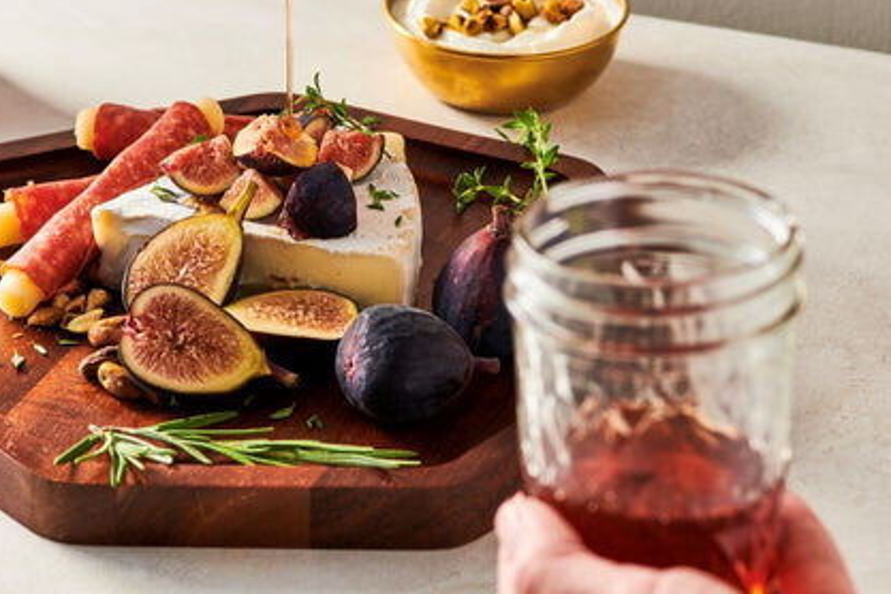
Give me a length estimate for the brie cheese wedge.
107 mm
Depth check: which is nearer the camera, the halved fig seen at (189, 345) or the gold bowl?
the halved fig
